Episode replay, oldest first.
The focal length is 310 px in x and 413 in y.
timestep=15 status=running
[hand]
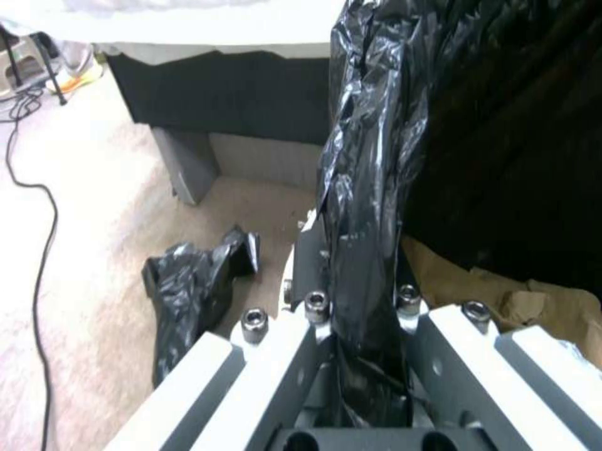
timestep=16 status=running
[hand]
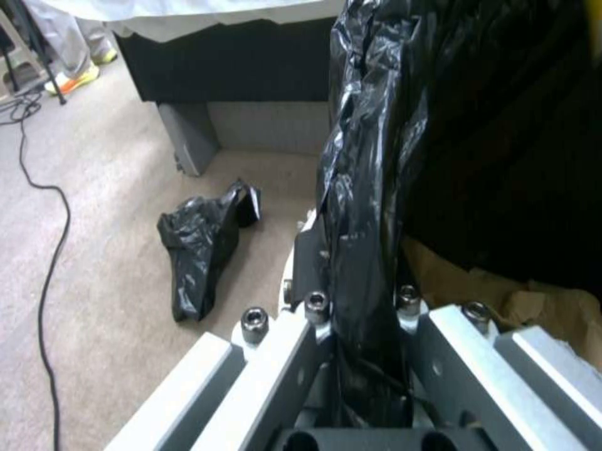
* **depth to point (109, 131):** 1.18 m
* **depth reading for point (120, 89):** 1.44 m
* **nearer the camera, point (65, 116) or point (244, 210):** point (244, 210)
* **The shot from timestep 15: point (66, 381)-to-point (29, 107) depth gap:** 0.89 m
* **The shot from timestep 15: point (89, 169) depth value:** 1.01 m
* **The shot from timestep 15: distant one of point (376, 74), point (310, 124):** point (310, 124)
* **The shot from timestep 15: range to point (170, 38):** 0.44 m
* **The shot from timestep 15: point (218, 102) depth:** 0.55 m
